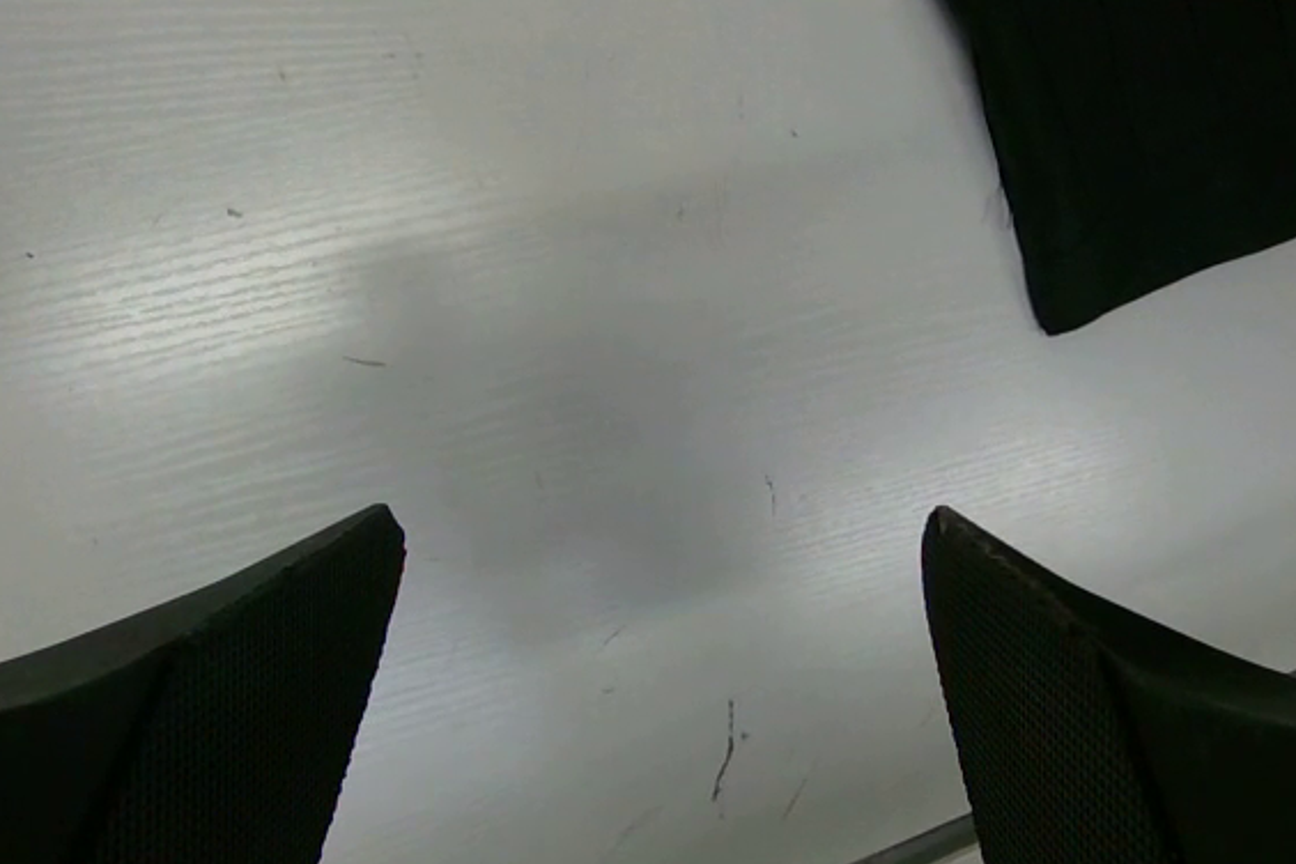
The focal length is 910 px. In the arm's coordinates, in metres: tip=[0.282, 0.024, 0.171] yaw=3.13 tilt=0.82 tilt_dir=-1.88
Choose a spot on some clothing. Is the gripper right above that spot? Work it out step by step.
Clothing: pixel (1198, 67)
Spot straight below the gripper: (531, 420)
Offset right in the image: about 0.253 m
Offset up in the image: about 0.133 m
Image right, in the arm's axes = (cos(yaw), sin(yaw)) = (cos(3.13), sin(3.13)) = (-1.000, 0.012)
Image up, in the arm's axes = (-sin(yaw), cos(yaw)) = (-0.012, -1.000)
Move = offset right * image right + offset up * image up = 0.253 * (-1.000, 0.012) + 0.133 * (-0.012, -1.000) = (-0.255, -0.130) m
Target = tip + move = (0.282, 0.024) + (-0.255, -0.130) = (0.027, -0.106) m
Distance to move = sqrt((-0.255)^2 + (-0.130)^2) = 0.286 m
Lined up (within 0.02 m)? 0.286 >= 0.02, so no
